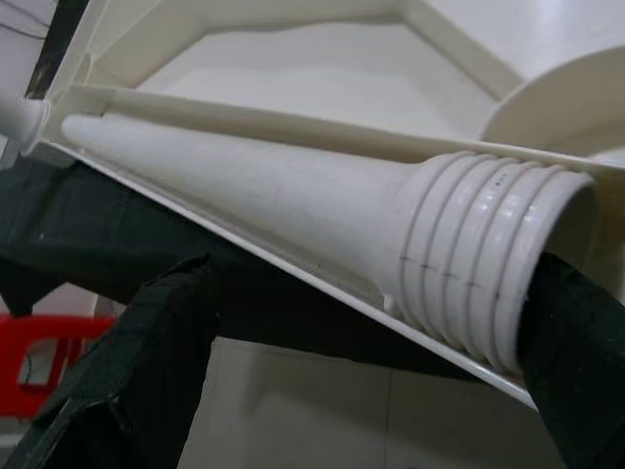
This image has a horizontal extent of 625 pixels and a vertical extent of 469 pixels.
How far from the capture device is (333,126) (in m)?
0.139

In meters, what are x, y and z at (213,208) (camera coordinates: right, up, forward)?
(-0.039, 0.010, 0.170)

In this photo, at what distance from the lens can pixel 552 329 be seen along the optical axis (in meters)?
0.074

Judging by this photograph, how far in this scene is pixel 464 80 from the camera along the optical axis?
0.428ft

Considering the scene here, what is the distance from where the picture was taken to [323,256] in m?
0.126

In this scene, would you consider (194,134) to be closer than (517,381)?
No

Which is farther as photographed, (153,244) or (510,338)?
(153,244)

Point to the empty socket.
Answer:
[575,91]

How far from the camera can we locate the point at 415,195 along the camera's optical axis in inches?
3.48

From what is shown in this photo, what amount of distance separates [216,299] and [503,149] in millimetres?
72

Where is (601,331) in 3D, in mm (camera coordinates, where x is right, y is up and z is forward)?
(45, -15, 67)

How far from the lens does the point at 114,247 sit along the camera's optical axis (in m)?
0.317

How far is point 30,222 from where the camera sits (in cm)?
46.0

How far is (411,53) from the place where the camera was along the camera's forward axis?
0.476 feet

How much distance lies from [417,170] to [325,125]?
55 mm

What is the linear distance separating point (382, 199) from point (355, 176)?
15mm

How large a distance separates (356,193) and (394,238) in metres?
0.022

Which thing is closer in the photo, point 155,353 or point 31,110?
point 155,353
